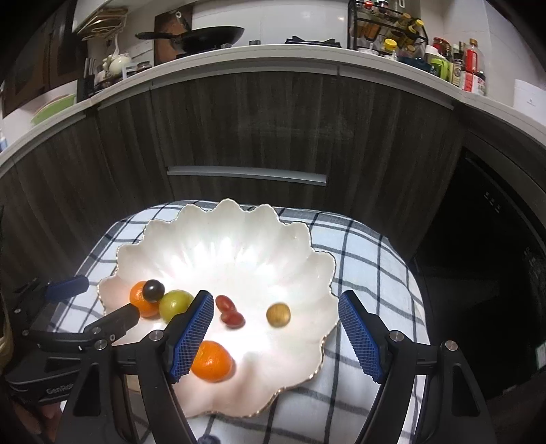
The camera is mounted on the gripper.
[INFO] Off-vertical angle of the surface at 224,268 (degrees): 85
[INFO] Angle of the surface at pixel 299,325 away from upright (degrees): 45
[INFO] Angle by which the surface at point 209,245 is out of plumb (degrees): 45
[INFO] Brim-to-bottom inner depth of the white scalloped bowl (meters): 0.062
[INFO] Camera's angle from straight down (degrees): 51
